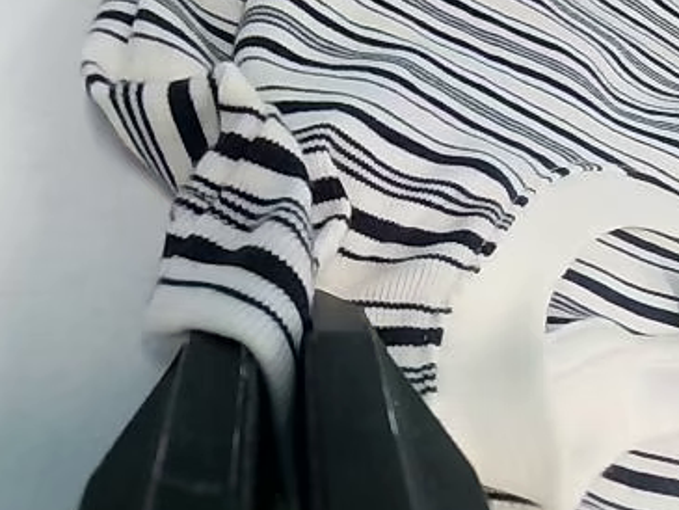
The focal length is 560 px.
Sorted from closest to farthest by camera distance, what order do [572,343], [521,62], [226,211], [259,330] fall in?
[259,330]
[226,211]
[572,343]
[521,62]

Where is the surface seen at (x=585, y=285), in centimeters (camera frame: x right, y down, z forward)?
(6.2, 0.8, 15.3)

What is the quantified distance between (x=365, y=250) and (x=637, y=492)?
0.266 feet

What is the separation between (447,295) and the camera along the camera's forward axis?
0.12 metres

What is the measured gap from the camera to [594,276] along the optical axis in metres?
0.16

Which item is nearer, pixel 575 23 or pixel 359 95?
pixel 359 95

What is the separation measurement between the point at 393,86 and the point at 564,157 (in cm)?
5.9

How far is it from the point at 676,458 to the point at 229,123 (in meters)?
0.13

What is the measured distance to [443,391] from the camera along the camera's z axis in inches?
4.44

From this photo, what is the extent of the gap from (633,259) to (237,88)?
11.9 cm

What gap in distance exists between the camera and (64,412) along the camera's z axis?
0.294 feet

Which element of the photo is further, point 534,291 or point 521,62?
point 521,62

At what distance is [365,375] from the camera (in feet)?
0.21

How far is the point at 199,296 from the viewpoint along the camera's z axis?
7.8 cm

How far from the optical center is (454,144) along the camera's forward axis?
15.5cm

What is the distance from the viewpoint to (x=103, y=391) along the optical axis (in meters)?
0.09

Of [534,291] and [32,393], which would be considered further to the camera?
[534,291]

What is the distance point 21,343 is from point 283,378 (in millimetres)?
53

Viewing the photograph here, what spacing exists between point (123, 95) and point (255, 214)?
0.05 metres

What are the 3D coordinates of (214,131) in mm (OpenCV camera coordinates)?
(-26, -26, 118)

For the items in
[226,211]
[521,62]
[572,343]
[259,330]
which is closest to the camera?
[259,330]

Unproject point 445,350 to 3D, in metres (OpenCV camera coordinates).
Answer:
(0.021, 0.019, 0.116)

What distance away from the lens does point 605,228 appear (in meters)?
0.17
